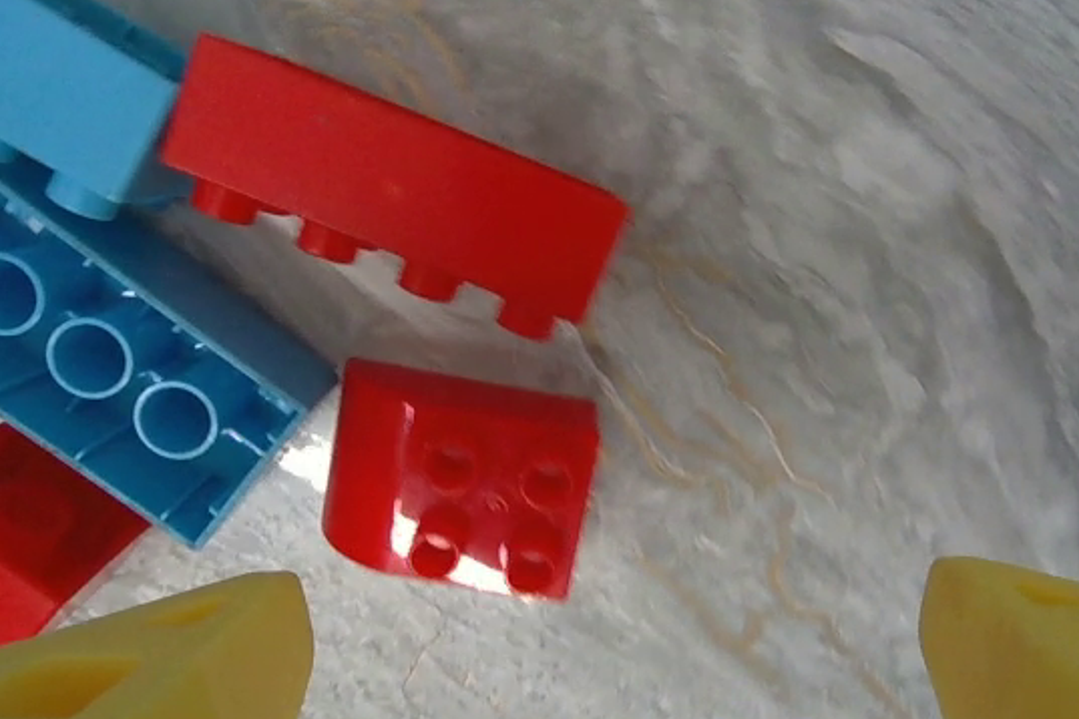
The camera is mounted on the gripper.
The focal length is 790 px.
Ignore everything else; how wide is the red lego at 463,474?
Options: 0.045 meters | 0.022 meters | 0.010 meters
0.045 meters
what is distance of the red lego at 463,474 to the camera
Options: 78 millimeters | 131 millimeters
131 millimeters
